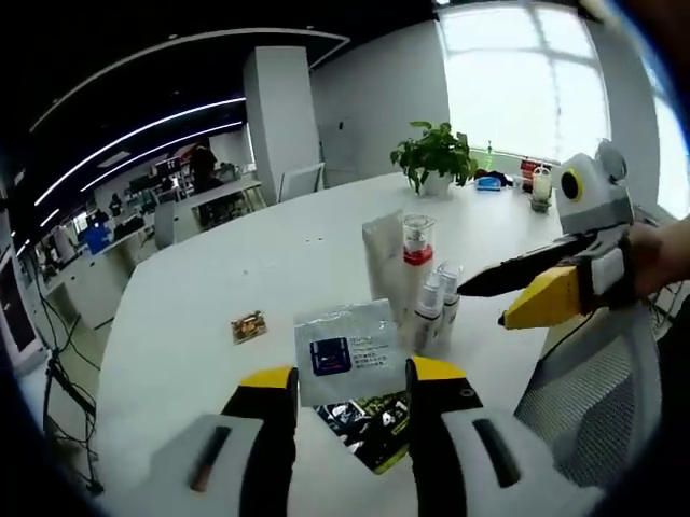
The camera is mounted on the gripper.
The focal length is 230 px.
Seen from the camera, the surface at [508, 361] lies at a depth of 9 in.
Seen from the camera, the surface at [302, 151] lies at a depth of 109 in.
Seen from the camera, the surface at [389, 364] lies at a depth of 5 in.
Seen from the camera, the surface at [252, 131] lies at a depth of 102 in.
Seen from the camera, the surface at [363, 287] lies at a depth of 17 in.
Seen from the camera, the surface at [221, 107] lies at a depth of 152 in.
